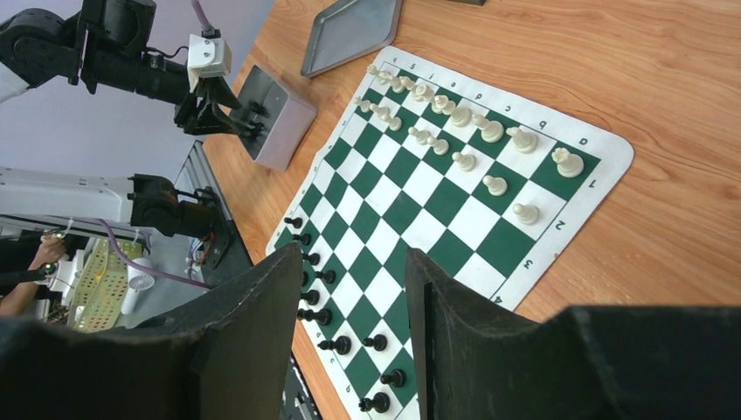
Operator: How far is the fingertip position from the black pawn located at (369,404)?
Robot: approx. 24.5 cm
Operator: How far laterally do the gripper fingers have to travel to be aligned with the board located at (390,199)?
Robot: right by 3.0 cm
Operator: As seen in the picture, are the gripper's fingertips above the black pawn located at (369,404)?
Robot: yes
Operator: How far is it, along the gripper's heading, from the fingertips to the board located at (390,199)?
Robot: approx. 18.6 cm
